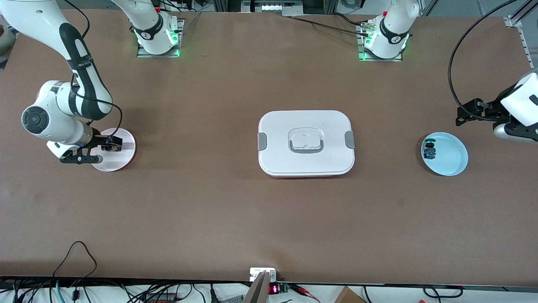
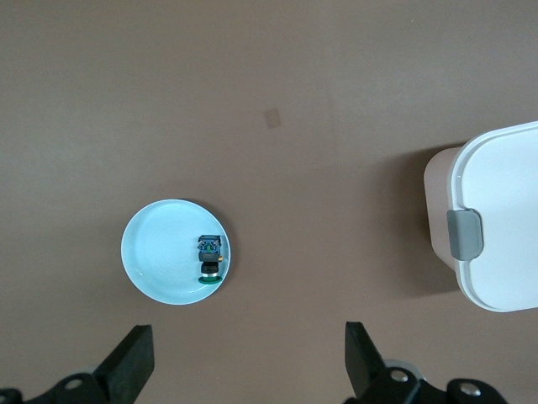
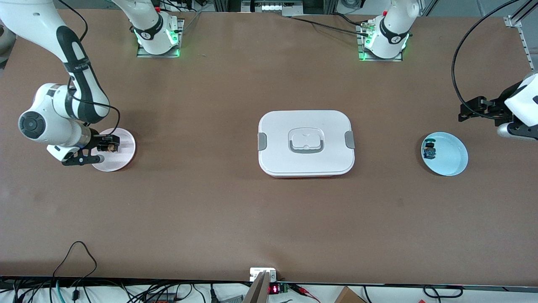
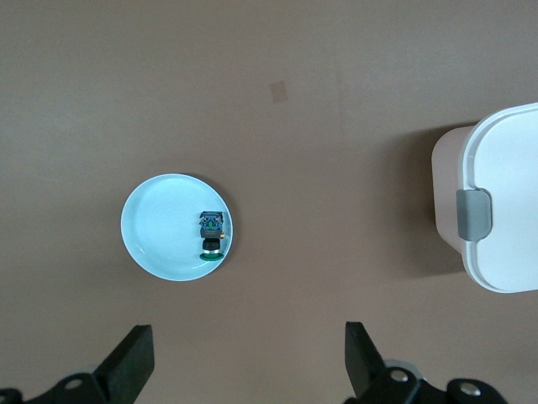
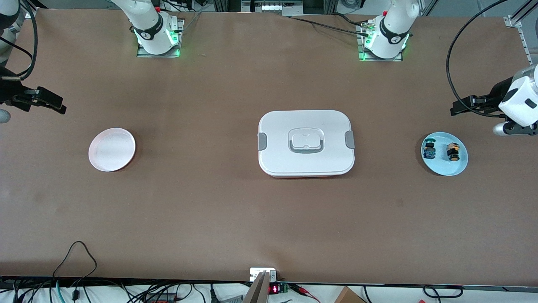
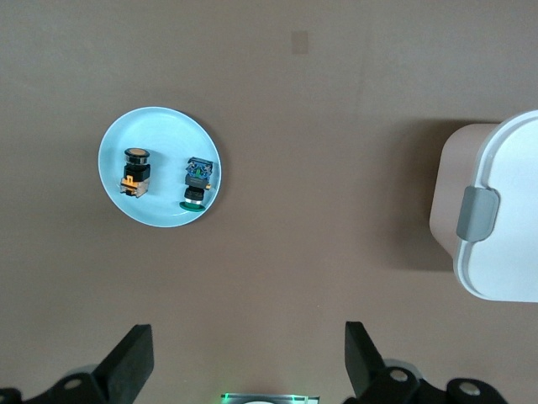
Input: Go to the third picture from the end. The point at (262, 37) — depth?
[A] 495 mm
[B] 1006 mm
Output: [A] 495 mm
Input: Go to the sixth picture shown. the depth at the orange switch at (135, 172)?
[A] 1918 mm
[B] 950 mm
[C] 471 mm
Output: [C] 471 mm
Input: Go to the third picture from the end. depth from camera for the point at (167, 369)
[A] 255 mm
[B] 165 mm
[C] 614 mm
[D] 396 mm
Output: [C] 614 mm
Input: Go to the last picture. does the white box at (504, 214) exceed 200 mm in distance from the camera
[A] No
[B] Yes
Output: [B] Yes
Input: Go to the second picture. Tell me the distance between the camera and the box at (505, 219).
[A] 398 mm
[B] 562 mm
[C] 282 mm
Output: [A] 398 mm
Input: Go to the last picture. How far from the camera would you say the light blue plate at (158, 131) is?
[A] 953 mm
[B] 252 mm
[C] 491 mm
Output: [C] 491 mm
